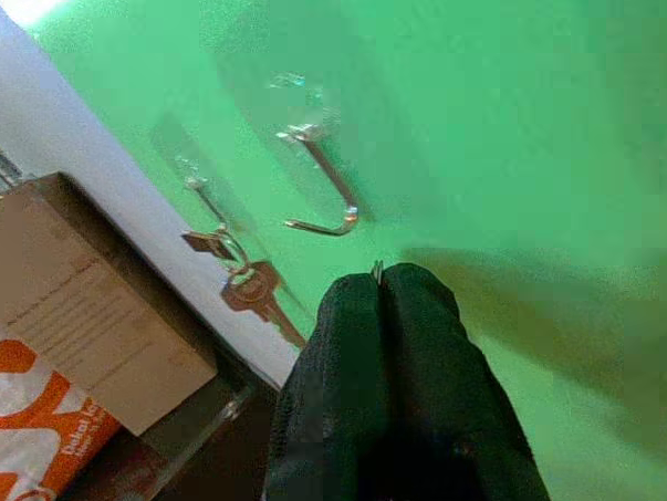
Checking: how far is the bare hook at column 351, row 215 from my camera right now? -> The camera is 10.9 cm from the bare hook at column 351, row 215.
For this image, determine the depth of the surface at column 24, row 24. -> It's roughly 21.7 cm from the lens.
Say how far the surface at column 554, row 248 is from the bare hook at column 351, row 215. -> Straight line: 4.8 cm.
